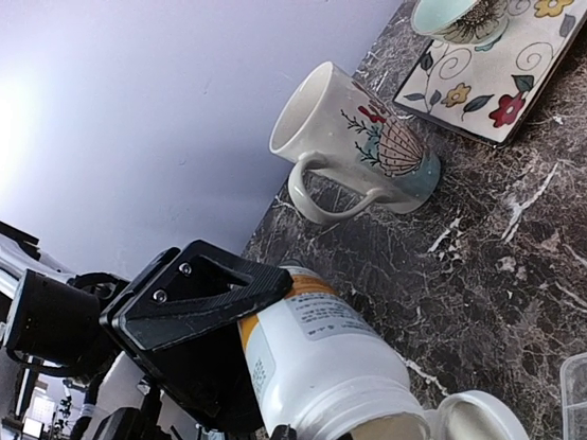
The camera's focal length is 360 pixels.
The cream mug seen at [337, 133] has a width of 150 mm.
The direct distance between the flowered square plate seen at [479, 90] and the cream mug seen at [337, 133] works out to 157 mm.
